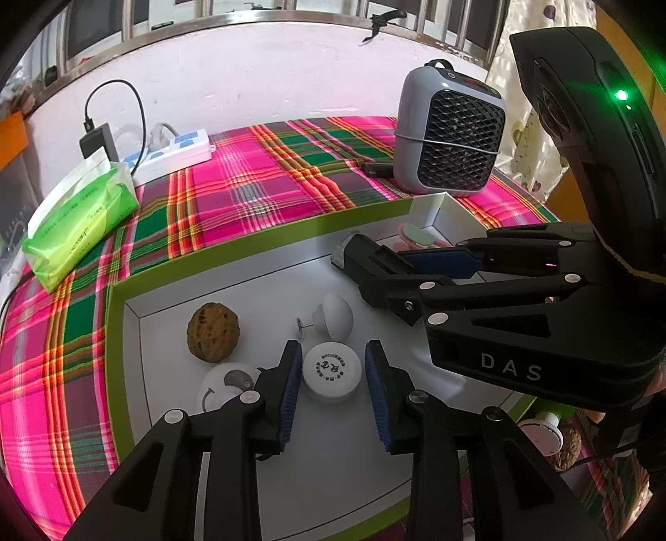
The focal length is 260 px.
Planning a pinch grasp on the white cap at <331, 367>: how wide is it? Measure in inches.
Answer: 1.0 inches
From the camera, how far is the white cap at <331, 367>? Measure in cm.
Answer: 10.7 centimetres
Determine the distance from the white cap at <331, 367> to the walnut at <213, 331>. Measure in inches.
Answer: 2.2 inches
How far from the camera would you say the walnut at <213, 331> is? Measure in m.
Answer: 0.108 metres
